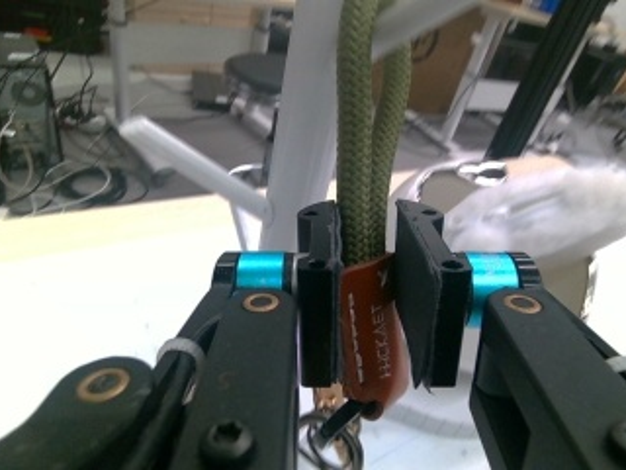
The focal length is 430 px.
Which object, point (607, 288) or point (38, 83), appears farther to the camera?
point (38, 83)

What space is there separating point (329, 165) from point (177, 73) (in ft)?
8.054

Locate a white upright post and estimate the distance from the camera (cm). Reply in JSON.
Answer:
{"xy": [313, 108], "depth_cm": 11.4}

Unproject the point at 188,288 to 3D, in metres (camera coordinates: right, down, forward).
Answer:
(-0.083, 0.036, 0.290)

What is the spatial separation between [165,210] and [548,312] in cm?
34.0

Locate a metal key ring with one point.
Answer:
[329, 435]

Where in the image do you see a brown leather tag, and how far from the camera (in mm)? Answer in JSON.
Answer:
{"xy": [372, 337], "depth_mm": 101}

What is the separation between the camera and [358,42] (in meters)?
0.091

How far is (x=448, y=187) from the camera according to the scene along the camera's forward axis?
0.245m

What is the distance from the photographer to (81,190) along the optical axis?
1342 mm

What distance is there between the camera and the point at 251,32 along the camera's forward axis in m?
1.802

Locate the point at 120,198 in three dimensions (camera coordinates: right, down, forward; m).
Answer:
(-0.605, -0.114, 1.360)

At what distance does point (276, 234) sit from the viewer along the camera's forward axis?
0.466ft

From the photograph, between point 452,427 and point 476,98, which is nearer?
point 452,427

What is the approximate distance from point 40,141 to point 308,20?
60.10 inches

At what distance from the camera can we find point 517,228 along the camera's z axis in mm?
185

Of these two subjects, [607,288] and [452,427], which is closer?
[452,427]

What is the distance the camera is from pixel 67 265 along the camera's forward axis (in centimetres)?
28.8

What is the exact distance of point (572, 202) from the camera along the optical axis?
0.184m

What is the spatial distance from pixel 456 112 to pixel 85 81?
1912 mm
